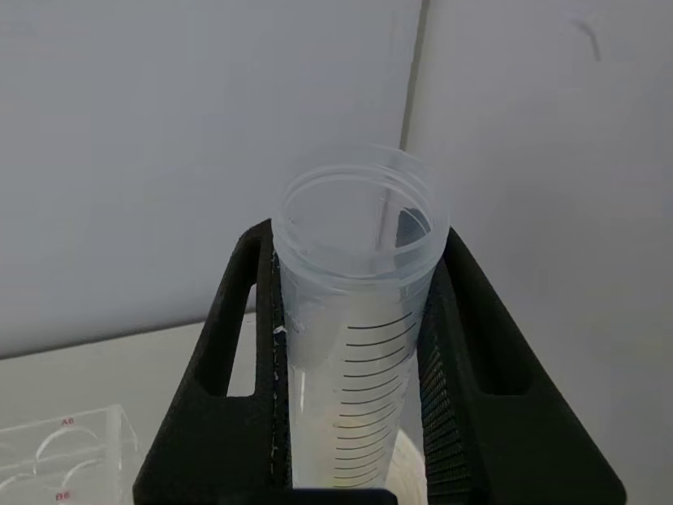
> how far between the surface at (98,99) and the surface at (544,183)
About 215 mm
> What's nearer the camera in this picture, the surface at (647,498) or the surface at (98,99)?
The surface at (647,498)
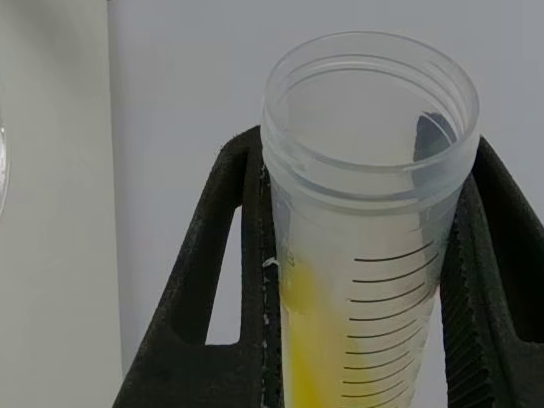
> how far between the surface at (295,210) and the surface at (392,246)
About 16 mm
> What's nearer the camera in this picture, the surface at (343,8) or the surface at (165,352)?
The surface at (165,352)
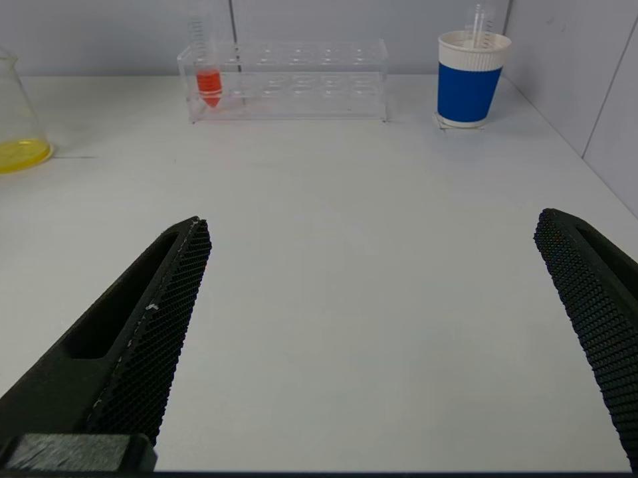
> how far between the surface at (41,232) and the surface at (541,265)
About 396 mm
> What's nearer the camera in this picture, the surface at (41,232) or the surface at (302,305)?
The surface at (302,305)
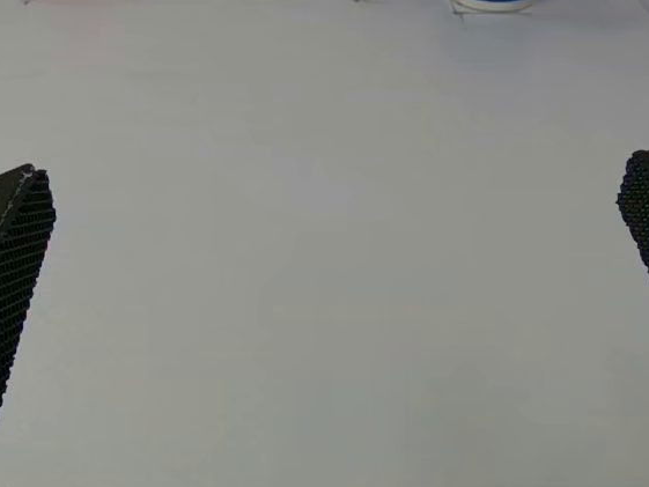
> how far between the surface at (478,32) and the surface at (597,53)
About 73 mm
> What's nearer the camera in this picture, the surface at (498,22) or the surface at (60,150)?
The surface at (60,150)
